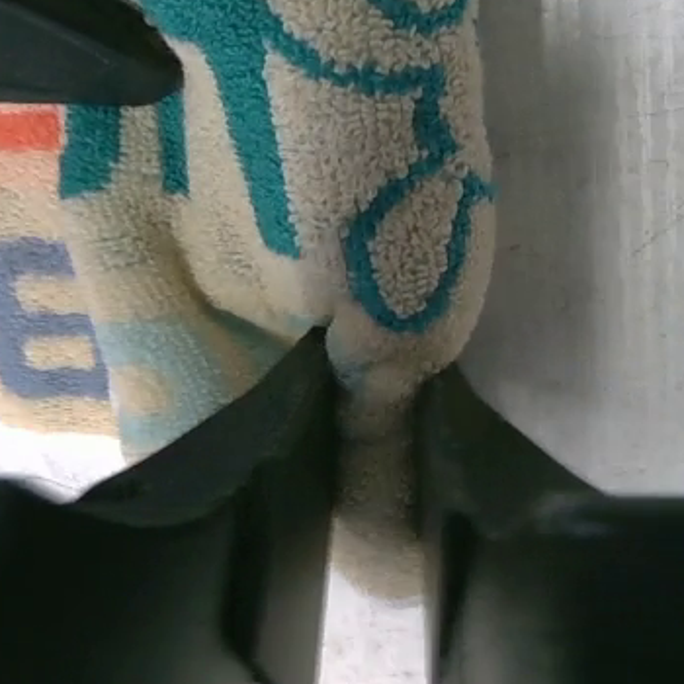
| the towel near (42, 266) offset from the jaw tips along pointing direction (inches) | 0.9 |
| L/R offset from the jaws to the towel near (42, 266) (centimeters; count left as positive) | +7.4 |
